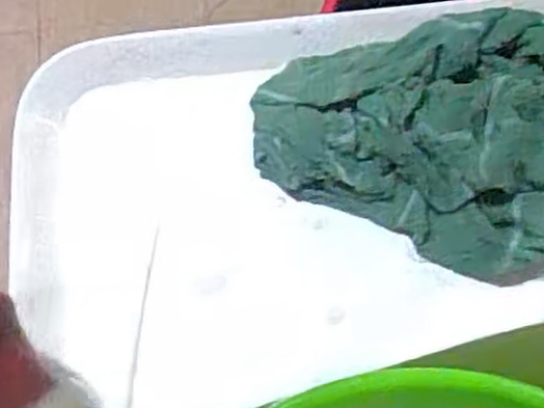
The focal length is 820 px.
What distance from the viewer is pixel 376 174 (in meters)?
0.488

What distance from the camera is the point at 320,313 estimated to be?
49.2cm

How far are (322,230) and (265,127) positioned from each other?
0.236 ft

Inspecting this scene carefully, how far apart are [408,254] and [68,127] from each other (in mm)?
231

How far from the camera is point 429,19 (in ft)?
1.659

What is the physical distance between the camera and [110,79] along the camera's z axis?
53.1cm

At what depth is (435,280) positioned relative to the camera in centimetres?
47.6

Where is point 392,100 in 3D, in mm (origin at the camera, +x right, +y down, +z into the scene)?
(73, -62, 488)

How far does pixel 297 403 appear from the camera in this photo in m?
0.450

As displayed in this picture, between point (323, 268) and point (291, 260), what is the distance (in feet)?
0.069

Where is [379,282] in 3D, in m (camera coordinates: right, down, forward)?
(0.064, 0.047, 0.485)

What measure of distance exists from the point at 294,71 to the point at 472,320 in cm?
18.5

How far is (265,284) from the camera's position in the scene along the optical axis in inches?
19.82

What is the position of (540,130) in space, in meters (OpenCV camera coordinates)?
(0.150, -0.041, 0.451)

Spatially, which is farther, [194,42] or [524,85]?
[194,42]

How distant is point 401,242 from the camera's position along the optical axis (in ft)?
1.589

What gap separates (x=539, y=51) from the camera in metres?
0.484

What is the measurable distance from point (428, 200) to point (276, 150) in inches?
3.72

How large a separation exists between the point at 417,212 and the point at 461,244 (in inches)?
1.27

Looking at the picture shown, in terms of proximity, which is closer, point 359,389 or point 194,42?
point 359,389
